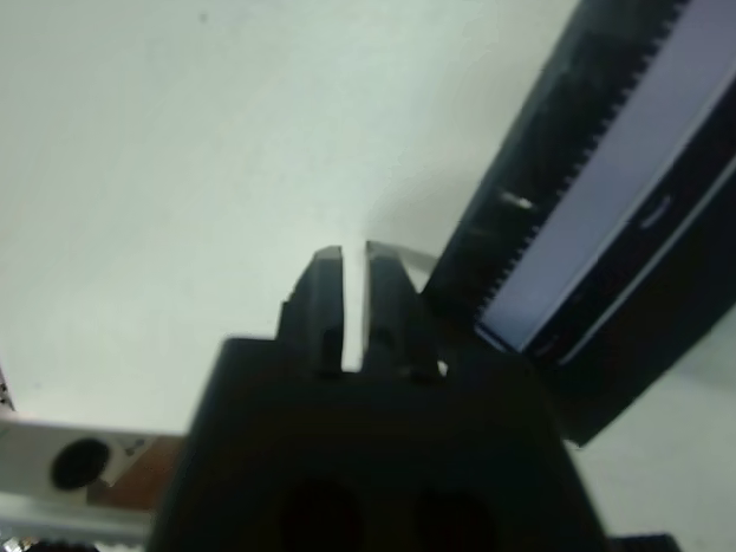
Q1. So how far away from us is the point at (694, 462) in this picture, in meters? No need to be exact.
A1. 0.10

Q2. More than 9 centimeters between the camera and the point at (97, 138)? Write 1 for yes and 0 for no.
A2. 1

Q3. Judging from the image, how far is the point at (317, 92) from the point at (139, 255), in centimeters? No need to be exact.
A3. 14

